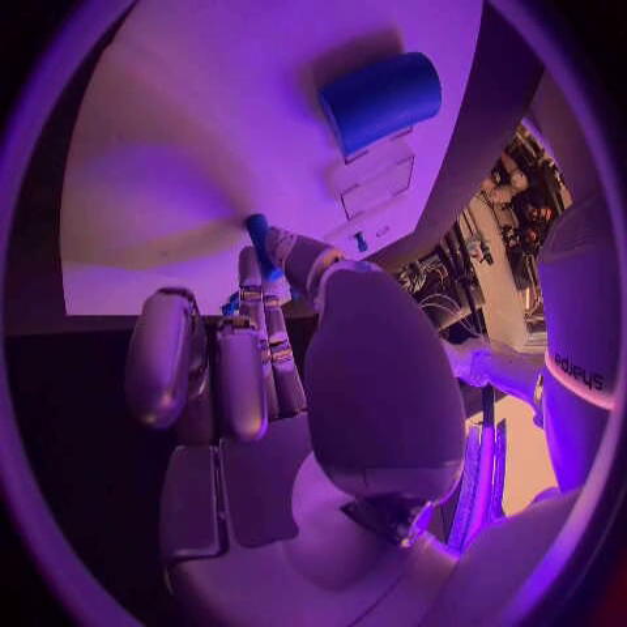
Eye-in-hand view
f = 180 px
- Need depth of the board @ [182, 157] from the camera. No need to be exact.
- 68 mm
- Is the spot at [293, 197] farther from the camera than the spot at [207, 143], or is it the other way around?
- the spot at [293, 197]
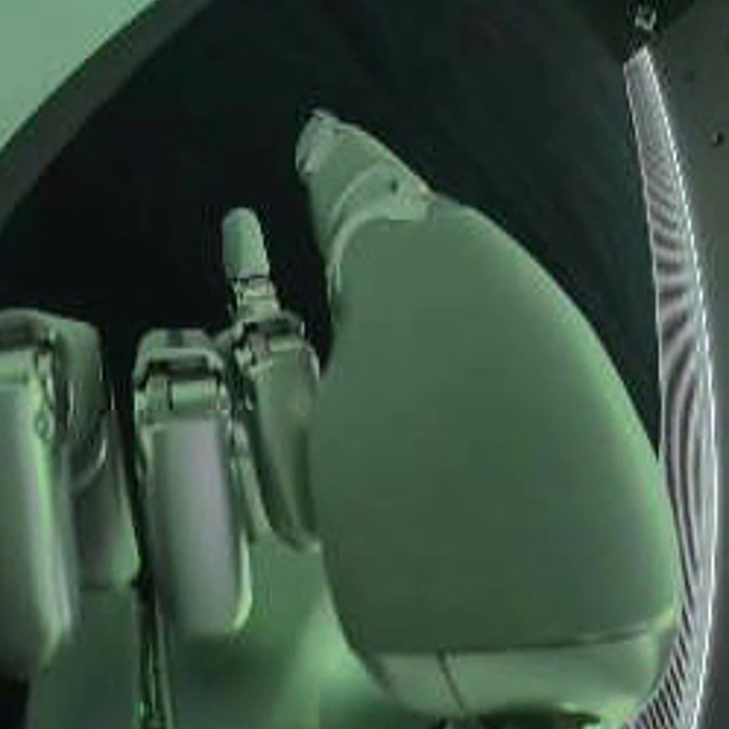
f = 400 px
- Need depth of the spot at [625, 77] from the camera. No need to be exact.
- 2147 mm
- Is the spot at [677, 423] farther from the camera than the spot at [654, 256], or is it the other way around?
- the spot at [654, 256]
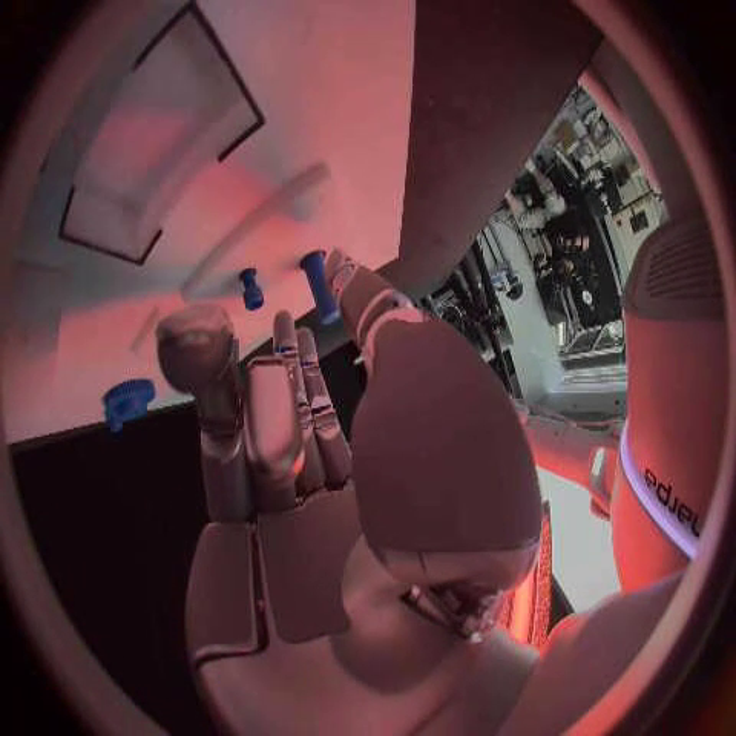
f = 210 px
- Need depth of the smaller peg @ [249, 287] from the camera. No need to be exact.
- 116 mm
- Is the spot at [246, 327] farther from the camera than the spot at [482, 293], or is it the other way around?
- the spot at [482, 293]
